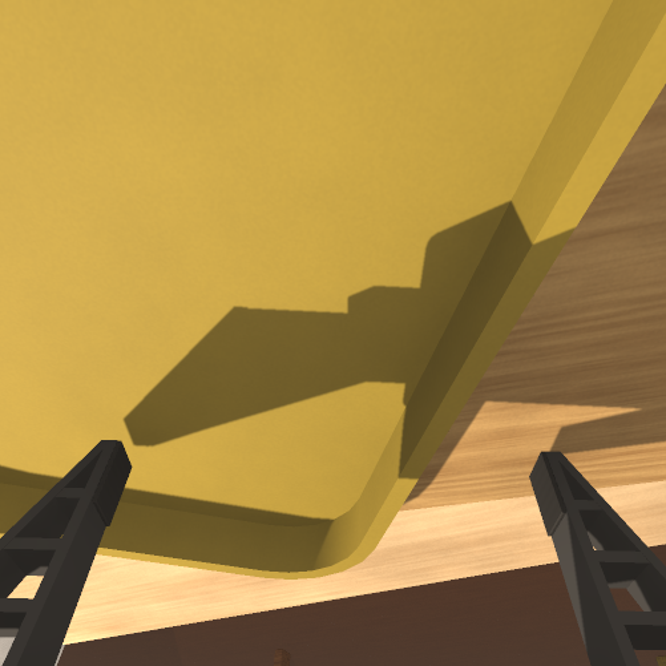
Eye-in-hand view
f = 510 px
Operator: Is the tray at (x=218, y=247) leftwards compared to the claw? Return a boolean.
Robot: True
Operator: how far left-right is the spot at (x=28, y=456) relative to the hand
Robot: Roughly 3 in to the left.
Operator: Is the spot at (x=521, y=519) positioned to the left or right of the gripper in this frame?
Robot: Right, as far as I can tell.
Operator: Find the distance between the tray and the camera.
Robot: It's roughly 4 in from the lens.
